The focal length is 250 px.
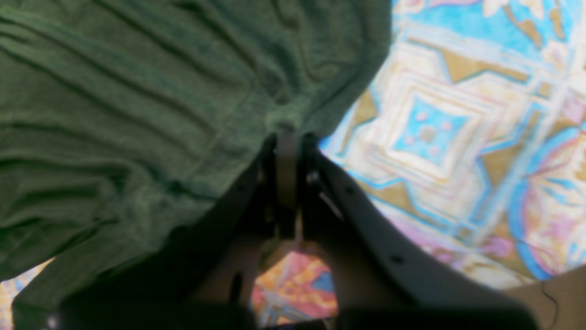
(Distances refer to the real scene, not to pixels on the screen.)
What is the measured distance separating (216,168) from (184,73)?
0.064 meters

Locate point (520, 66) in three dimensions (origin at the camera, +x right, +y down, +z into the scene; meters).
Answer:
(0.107, -0.046, 0.117)

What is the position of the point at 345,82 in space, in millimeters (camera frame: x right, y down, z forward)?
(27, -43, 131)

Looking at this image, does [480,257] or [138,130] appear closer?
[480,257]

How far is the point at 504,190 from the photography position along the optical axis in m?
0.126

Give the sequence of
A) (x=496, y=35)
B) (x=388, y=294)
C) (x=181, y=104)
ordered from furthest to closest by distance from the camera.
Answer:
1. (x=181, y=104)
2. (x=496, y=35)
3. (x=388, y=294)

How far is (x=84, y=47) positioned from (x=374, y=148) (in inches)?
8.54

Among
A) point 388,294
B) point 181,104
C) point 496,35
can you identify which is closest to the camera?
point 388,294

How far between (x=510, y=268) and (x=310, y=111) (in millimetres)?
133

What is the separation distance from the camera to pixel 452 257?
0.452 ft

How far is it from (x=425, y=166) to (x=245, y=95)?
0.109 metres

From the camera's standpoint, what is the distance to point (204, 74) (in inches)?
6.15

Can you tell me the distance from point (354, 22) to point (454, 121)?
72 millimetres

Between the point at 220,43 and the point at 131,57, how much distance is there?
0.234 ft

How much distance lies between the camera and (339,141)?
0.473 ft

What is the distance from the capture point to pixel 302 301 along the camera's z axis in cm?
17.0

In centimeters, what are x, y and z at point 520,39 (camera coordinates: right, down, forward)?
(10.6, -5.9, 11.5)

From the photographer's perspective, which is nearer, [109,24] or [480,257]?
[480,257]

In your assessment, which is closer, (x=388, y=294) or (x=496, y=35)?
(x=388, y=294)

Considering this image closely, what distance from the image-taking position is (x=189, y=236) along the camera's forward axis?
65 mm

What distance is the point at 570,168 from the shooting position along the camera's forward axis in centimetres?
11.6

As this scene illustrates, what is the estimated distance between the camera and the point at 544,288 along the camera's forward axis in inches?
4.95

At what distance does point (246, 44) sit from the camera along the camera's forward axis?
14.2cm
